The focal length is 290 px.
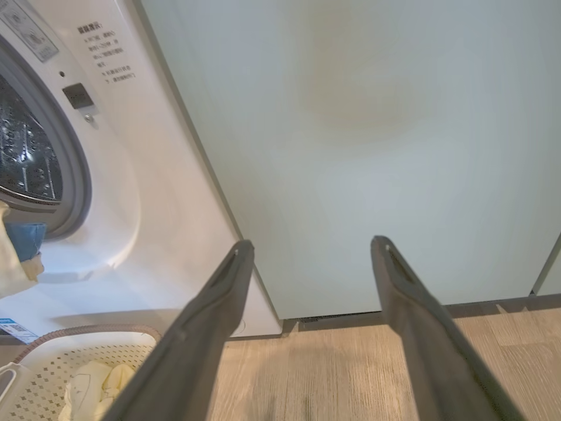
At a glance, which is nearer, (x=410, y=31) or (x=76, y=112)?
(x=410, y=31)

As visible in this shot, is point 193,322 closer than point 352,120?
Yes

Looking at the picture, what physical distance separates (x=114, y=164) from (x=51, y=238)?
8.08 inches

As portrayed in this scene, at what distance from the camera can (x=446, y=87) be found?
23.8 cm

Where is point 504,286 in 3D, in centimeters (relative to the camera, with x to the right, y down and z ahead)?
(34.8, 11.9, 40.2)

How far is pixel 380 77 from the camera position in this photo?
0.788ft

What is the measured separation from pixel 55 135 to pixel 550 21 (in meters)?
0.489

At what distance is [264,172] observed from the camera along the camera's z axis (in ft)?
1.034

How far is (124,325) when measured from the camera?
0.497 meters

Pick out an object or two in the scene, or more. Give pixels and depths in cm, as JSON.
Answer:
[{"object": "basket", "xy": [57, 345], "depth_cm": 53.3}, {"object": "washing machine", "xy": [132, 176], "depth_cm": 33.9}]

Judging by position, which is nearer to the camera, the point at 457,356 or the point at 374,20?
the point at 457,356

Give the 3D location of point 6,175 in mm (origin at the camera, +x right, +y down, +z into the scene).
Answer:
(-402, -52, 446)

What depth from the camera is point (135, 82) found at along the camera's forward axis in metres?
0.268

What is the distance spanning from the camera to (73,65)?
28.2cm

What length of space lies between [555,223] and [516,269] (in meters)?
0.093

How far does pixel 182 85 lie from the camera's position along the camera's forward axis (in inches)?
10.43

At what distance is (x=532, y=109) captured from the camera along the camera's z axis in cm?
23.9

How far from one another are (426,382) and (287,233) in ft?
1.013
